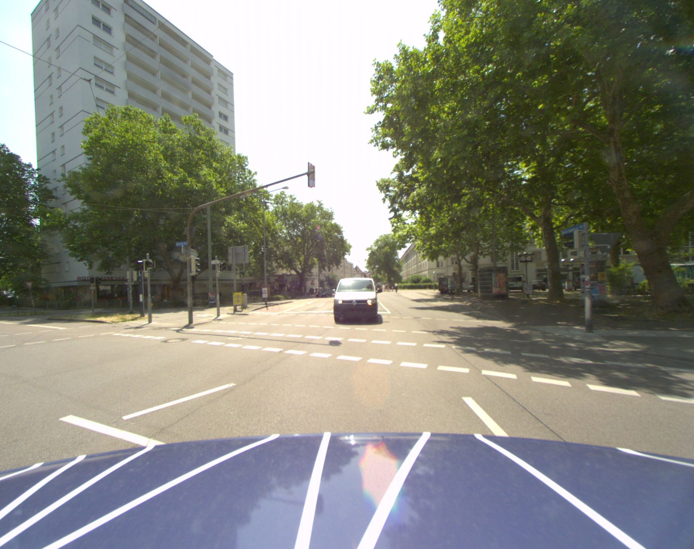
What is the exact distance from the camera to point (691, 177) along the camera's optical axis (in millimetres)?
17932

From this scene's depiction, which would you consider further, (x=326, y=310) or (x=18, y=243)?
(x=18, y=243)

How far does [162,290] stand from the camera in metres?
45.0

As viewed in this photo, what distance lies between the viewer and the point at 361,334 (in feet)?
32.6

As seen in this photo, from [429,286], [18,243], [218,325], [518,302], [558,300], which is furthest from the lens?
[429,286]

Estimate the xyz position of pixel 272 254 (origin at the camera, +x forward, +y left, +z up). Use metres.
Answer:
(50.49, 13.05, 3.46)

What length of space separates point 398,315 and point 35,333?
56.0 ft

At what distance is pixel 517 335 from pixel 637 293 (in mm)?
20193

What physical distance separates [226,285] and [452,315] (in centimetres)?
5013

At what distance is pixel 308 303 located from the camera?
29.3 m

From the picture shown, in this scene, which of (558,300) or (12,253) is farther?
(12,253)

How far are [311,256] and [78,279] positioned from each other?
36218 mm

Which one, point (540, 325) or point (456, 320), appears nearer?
point (540, 325)

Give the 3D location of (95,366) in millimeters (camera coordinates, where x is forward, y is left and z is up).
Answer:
(6199, 5713, -2082)

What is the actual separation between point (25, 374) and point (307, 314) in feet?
41.4

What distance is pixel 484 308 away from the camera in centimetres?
1920

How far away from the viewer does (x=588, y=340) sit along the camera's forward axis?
9.00 metres

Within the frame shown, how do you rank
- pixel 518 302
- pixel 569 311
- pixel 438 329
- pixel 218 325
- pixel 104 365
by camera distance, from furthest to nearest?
pixel 518 302, pixel 569 311, pixel 218 325, pixel 438 329, pixel 104 365

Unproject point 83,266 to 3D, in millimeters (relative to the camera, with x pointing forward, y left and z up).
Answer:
(37061, 35329, 1050)

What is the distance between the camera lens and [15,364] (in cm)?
659

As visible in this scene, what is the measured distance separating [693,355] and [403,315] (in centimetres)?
1032

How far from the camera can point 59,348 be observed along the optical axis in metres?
8.68

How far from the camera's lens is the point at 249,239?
3027cm
